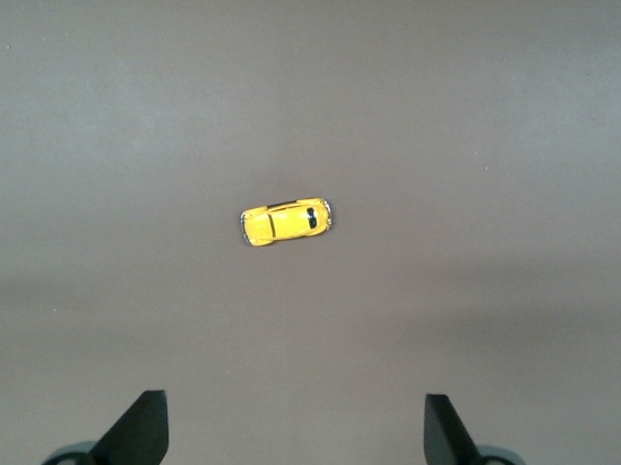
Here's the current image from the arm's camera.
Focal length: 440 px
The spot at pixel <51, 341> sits twenty-four inches from the camera.
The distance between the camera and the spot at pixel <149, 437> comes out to five inches.
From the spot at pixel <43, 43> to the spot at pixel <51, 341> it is fifteen inches.
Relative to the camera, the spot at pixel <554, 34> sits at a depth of twenty-one inches.
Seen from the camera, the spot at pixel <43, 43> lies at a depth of twenty-two inches.
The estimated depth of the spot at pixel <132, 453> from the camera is five inches.
